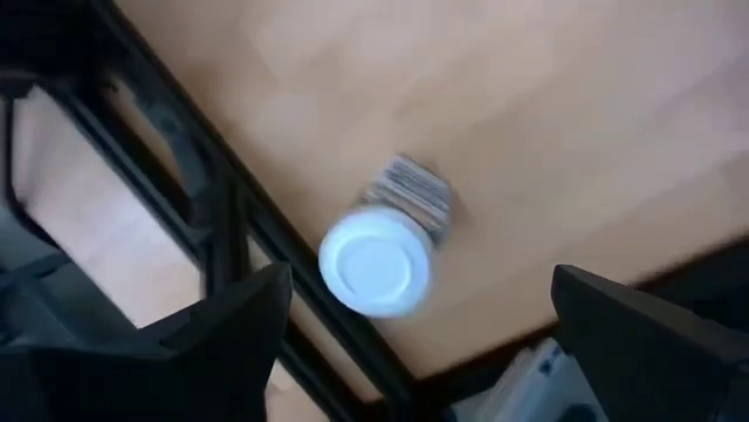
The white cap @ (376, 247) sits 0.146 metres from the camera.
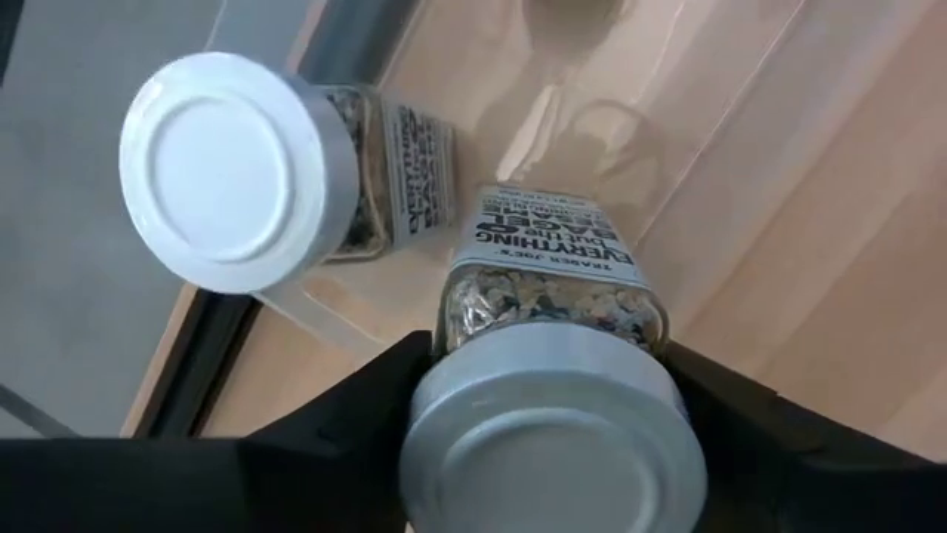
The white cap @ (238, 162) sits 0.081 metres from the camera.
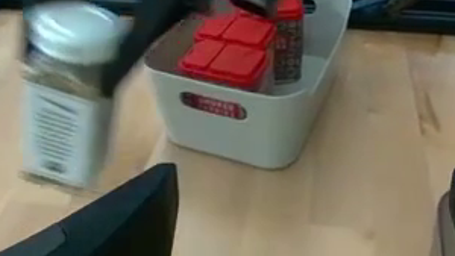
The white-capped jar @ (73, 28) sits 0.253 metres from the camera.
